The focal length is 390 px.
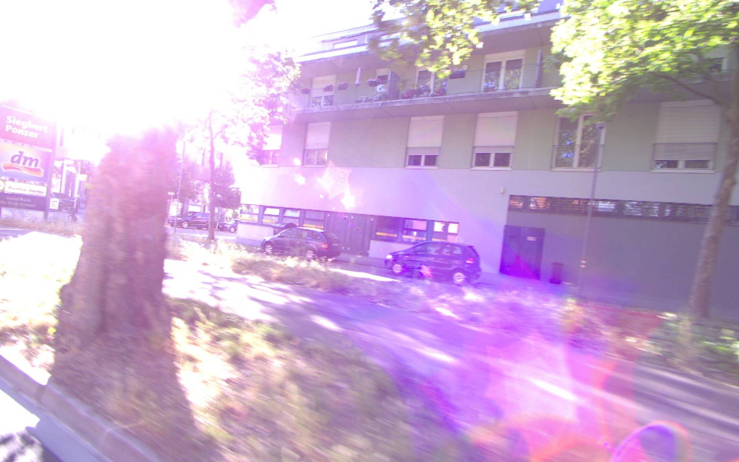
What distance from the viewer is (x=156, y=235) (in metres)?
3.88

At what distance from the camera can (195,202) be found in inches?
1880

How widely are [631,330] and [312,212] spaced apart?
21.1 m

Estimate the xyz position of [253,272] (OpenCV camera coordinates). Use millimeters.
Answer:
(-2730, 951, 9162)

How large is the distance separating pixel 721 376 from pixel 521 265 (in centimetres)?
1425

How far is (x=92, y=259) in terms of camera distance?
11.7 feet

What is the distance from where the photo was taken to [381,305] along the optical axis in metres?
7.02

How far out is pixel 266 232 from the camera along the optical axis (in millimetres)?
27295

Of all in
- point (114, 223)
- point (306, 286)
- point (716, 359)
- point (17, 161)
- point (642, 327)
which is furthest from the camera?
point (17, 161)

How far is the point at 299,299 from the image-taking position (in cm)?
672

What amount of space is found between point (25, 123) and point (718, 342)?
78.5 feet

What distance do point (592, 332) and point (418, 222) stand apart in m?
15.9

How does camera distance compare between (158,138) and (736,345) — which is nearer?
(158,138)

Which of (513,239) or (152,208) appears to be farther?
(513,239)

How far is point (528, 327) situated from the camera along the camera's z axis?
606 centimetres

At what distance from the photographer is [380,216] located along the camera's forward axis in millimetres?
22882

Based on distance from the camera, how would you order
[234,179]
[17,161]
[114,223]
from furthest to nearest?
1. [234,179]
2. [17,161]
3. [114,223]

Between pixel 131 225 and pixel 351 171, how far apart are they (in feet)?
67.6

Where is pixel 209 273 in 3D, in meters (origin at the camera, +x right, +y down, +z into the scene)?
(-3.53, 0.91, 8.61)

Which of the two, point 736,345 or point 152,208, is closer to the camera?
point 152,208

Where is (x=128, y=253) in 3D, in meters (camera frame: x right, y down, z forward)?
(-2.29, 0.20, 3.71)

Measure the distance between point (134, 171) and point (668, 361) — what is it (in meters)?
6.67

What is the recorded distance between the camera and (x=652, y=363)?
5.00 metres
